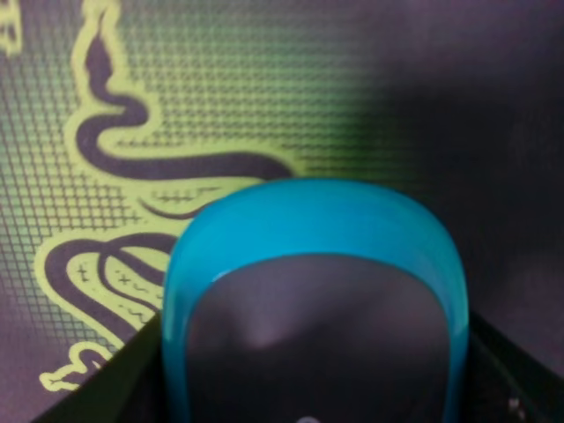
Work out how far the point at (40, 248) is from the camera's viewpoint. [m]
0.183 meters
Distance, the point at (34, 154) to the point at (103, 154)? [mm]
21 millimeters
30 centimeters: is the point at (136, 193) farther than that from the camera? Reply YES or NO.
NO
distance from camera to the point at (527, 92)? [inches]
6.1 inches
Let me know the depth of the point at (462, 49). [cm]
15.1 centimeters
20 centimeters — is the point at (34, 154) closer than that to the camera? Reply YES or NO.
YES
